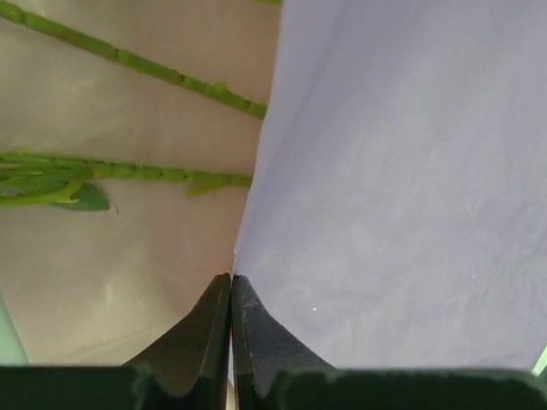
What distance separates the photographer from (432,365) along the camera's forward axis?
0.272m

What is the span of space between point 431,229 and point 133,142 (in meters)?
0.148

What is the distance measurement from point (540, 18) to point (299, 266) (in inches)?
5.76

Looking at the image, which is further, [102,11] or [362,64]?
[362,64]

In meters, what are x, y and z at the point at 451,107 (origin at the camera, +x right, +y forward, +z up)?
(0.076, 0.209, 0.041)

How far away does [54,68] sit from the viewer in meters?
0.140

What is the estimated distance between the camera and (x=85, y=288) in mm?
167

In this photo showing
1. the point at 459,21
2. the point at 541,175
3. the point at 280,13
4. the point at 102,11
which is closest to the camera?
the point at 102,11

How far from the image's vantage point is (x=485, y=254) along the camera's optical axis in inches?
10.00

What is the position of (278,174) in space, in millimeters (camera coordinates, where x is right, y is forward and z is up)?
(2, 185, 12)

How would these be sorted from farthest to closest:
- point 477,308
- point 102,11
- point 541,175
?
point 477,308
point 541,175
point 102,11

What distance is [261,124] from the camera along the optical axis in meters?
0.174

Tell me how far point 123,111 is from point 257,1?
58mm

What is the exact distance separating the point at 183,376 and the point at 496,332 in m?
0.265

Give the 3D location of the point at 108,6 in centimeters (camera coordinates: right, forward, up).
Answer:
(-5.0, 14.1, 6.1)

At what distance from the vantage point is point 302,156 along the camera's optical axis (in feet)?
0.612

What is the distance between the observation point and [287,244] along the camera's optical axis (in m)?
0.199

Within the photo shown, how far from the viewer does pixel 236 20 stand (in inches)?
6.26

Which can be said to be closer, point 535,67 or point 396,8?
point 396,8

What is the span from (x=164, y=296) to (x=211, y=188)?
0.048 m

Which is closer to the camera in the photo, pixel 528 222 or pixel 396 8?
pixel 396 8

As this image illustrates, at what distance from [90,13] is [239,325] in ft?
0.345

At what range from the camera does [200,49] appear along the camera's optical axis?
6.18 inches
